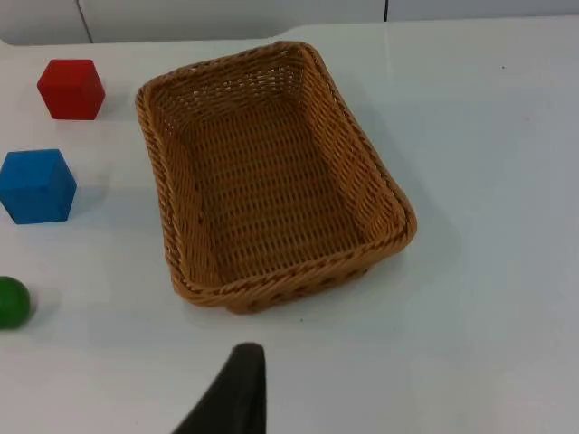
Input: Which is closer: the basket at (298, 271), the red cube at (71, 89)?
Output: That's the basket.
